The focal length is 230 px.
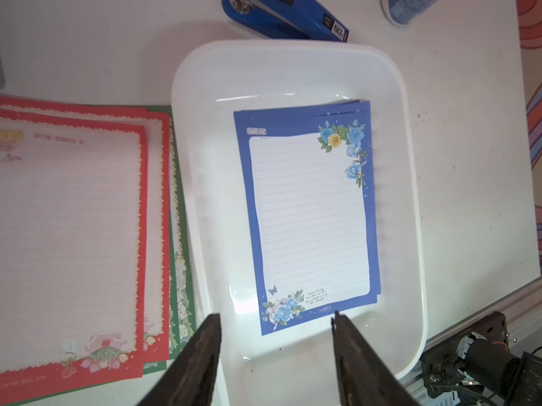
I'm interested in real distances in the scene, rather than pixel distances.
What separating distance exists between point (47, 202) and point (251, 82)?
0.749 feet

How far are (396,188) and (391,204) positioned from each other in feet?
0.074

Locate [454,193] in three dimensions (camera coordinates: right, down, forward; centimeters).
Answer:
(30.6, -1.5, 37.2)

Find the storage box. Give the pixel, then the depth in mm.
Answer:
[411, 211], 287 mm

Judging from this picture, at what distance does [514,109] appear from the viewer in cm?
40.9

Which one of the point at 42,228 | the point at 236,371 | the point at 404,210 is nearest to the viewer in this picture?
the point at 42,228

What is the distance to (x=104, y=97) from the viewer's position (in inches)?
9.14

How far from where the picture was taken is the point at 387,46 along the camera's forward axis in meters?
0.326

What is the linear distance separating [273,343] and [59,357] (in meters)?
0.221

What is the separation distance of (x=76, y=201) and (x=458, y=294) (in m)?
0.558

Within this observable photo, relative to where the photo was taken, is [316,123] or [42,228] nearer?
[42,228]

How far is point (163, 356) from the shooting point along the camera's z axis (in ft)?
0.833

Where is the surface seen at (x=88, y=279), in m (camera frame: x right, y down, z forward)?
(-0.183, 0.072, 0.232)

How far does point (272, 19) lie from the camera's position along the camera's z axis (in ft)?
0.856

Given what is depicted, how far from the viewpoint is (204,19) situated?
0.256 m

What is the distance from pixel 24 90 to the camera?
215 millimetres

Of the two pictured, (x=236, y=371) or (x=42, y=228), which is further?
(x=236, y=371)

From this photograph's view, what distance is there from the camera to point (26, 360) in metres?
0.220
